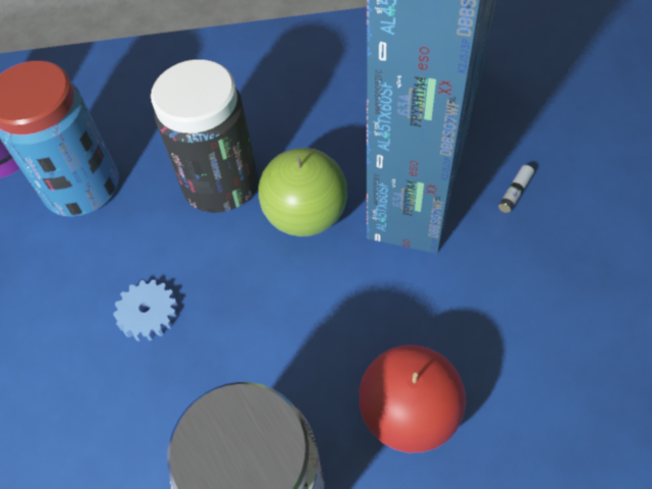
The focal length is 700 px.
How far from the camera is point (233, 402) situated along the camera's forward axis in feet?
1.220

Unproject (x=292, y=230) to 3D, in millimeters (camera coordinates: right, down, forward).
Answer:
(-25, -10, 530)

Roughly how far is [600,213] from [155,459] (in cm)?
38.2

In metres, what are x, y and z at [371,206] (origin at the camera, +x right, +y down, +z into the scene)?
(0.033, -0.028, 0.517)

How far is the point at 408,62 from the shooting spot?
1.277ft

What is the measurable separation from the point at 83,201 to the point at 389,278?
25.4 centimetres

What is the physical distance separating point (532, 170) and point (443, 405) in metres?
0.235

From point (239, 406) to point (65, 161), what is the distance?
0.260 metres

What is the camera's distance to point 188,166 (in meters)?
0.521

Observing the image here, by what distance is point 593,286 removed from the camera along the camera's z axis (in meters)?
0.526

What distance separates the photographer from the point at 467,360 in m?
0.500

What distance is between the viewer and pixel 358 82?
646mm

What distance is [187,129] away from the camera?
0.487 metres

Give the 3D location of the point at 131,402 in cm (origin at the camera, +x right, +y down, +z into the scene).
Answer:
(-13.8, 11.3, 49.4)

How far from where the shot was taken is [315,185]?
1.684 feet

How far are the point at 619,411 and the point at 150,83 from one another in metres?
0.484

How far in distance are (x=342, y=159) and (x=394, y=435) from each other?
0.256 meters

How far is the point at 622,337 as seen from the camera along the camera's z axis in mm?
504
